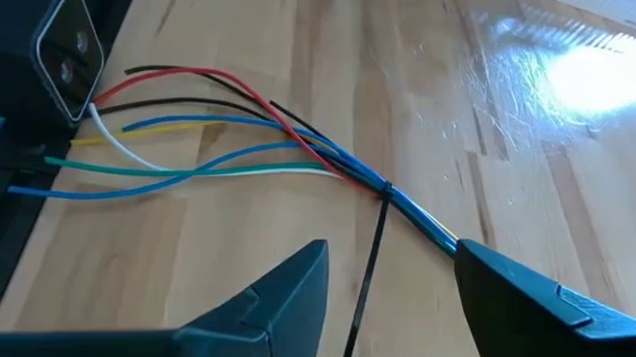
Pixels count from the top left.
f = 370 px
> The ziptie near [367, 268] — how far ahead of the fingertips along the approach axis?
approximately 7.5 cm
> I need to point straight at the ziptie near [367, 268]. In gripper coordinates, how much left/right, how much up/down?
left by 0.8 cm, down by 5.0 cm
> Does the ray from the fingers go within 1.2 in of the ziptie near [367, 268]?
nope
